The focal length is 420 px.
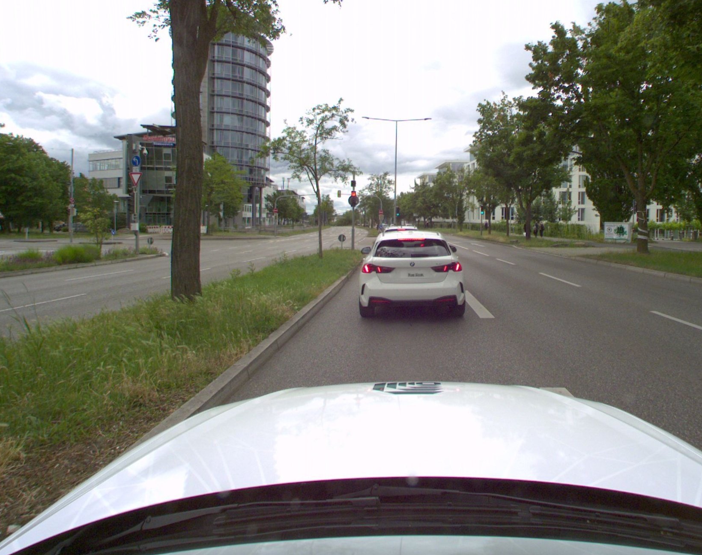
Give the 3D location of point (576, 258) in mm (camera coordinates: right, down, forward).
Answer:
(9638, -752, 16681)

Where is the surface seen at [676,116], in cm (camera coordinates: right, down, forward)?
(1190, -572, 1324)

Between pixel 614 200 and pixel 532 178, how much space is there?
6.41 metres

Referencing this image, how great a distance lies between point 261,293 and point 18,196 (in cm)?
5622

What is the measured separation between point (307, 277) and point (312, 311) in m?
3.43

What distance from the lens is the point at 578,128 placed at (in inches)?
680

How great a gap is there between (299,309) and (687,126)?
1585cm

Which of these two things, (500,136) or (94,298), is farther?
(500,136)

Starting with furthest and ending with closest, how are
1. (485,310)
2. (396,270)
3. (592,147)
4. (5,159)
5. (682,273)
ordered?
(5,159)
(592,147)
(682,273)
(485,310)
(396,270)

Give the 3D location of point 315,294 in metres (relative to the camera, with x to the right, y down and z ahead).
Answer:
(-0.67, 0.31, 8.62)

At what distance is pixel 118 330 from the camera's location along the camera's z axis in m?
4.88

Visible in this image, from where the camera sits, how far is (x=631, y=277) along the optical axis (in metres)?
10.9

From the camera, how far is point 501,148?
28383 mm

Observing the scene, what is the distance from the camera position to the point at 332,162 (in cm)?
1513

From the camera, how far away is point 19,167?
51.0m

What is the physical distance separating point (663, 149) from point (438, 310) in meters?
15.9

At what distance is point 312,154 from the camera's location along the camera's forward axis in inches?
581

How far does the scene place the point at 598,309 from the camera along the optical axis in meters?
7.09

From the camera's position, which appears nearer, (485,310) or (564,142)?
(485,310)

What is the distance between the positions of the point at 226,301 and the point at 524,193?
28.3 meters

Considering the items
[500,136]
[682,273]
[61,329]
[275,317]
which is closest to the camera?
[61,329]

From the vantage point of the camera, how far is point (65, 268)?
18.3 meters

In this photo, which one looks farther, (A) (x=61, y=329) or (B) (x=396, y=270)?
(B) (x=396, y=270)
